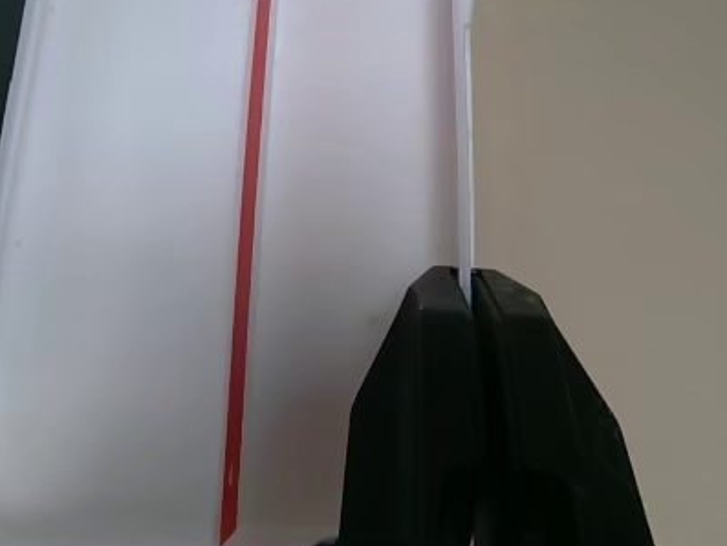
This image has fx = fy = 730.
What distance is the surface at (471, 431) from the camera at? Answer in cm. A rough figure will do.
About 8 cm from the camera.
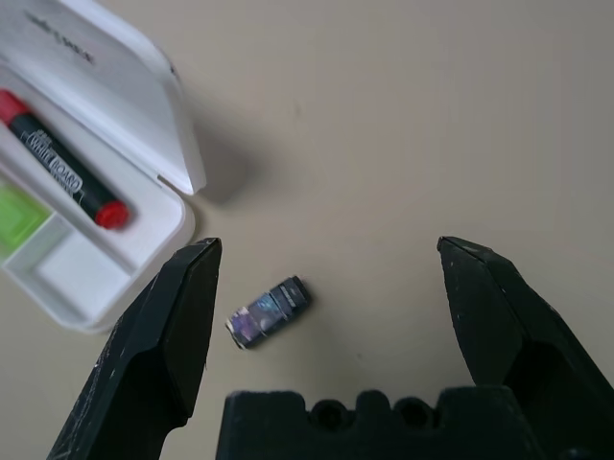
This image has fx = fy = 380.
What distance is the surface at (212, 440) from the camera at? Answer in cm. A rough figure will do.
About 17 cm from the camera.
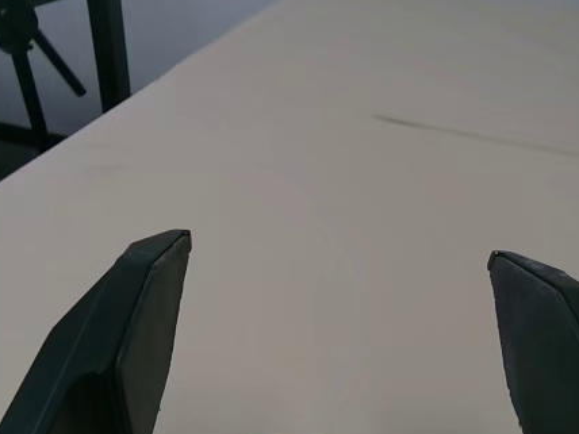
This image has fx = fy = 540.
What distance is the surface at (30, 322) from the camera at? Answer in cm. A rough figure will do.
About 22 cm from the camera.
